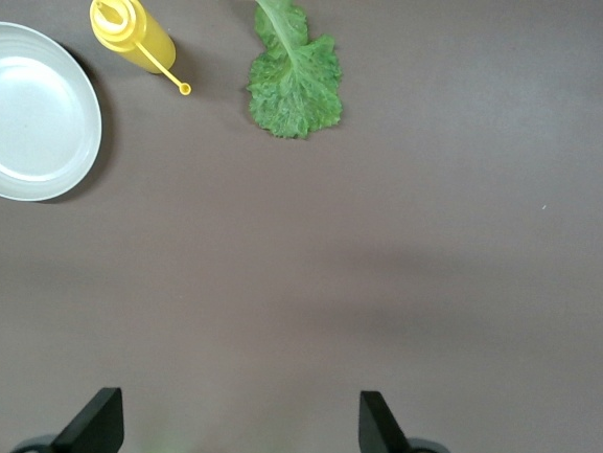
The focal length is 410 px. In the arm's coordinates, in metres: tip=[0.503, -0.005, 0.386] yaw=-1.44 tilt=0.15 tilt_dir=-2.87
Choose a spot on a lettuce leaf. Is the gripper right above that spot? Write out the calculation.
Lettuce leaf: pixel (295, 77)
Where the gripper would land: (253, 222)
Gap right in the image: about 0.051 m
Gap up in the image: about 0.176 m
Image right, in the arm's axes = (cos(yaw), sin(yaw)) = (cos(-1.44), sin(-1.44)) = (0.130, -0.991)
Image up, in the arm's axes = (-sin(yaw), cos(yaw)) = (0.991, 0.130)
Move = gap right * image right + gap up * image up = 0.051 * (0.130, -0.991) + 0.176 * (0.991, 0.130) = (0.181, -0.028) m
New position = tip + move = (0.503, -0.005) + (0.181, -0.028) = (0.684, -0.033) m
Distance to move = sqrt(0.181^2 + (-0.028)^2) = 0.183 m
Lined up (within 0.02 m)? 0.183 >= 0.02, so no
